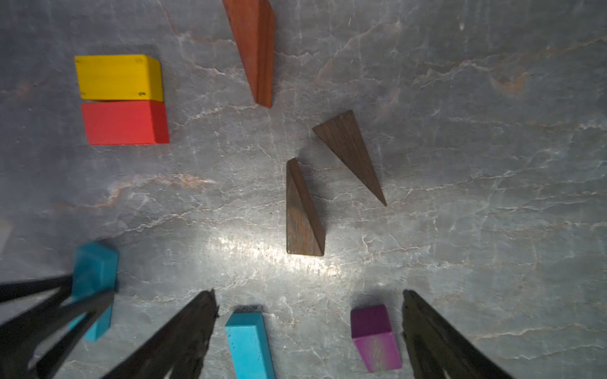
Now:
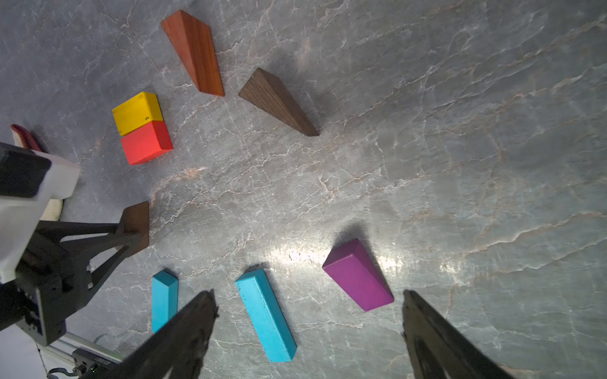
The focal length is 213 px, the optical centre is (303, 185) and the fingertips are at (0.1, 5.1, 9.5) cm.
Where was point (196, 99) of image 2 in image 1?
[225, 94]
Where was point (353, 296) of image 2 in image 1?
[368, 362]
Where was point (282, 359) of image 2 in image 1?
out of view
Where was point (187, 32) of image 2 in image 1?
[259, 19]
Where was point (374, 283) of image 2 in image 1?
[394, 354]
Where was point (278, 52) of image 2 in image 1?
[359, 89]
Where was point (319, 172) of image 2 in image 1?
[365, 231]
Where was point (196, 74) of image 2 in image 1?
[257, 78]
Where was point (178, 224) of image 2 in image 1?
[149, 236]
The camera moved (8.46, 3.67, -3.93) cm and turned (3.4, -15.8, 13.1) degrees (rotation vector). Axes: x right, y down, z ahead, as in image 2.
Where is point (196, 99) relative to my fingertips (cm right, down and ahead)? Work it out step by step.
In image 1: (225, 94)
Lens distortion: small
Corrected for the turn = (225, 94) rotated by (-3.4, 15.8, -13.1) degrees = (272, 126)
Parallax in x = 272 - 196 = 76 px
Pixels from centre = 272 - 303 = -31 px
Depth = (focal length * move right - pixels from centre * move ahead) / parallax = (213 * 8.46 - (-31) * (-3.93)) / 76 = (1801.98 - 121.83) / 76 = 1680.15 / 76 = 22.1 cm
Right of the camera: about -11.2 cm
Down from the camera: about -8.3 cm
From the fingertips = (right, down, depth) - fingertips = (-11.2, -8.3, 22.1) - (0.1, 5.1, 9.5) = (-11.3, -13.4, 12.6) cm
Would closing now pinch that exact spot? no
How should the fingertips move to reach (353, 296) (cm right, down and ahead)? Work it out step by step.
In image 1: (368, 362)
Lens distortion: small
Corrected for the turn = (368, 362) rotated by (-3.4, 15.8, -13.1) degrees = (499, 387)
Parallax in x = 499 - 353 = 146 px
Pixels from centre = 499 - 303 = 196 px
Depth = (focal length * move right - pixels from centre * move ahead) / parallax = (213 * 8.46 - 196 * (-3.93)) / 146 = (1801.98 - (-770.28)) / 146 = 2572.26 / 146 = 17.6 cm
Right of the camera: about 4.1 cm
Down from the camera: about 8.6 cm
From the fingertips = (right, down, depth) - fingertips = (4.1, 8.6, 17.6) - (0.1, 5.1, 9.5) = (4.0, 3.5, 8.1) cm
Would closing now pinch that exact spot? no
